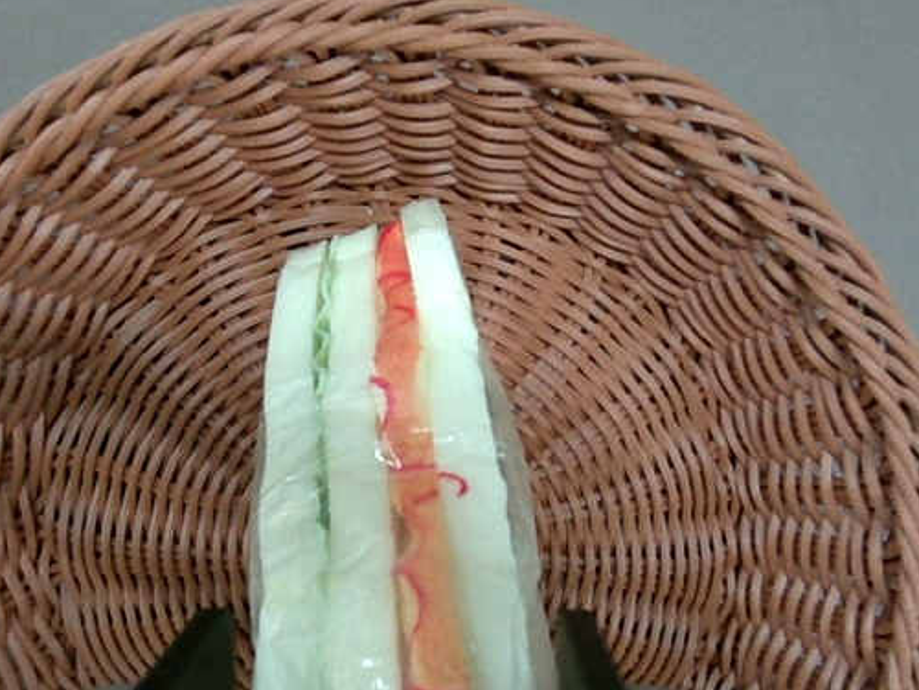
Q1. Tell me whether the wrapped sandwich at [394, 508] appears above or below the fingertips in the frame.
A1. above

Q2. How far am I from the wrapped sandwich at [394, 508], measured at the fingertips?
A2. 4.5 cm

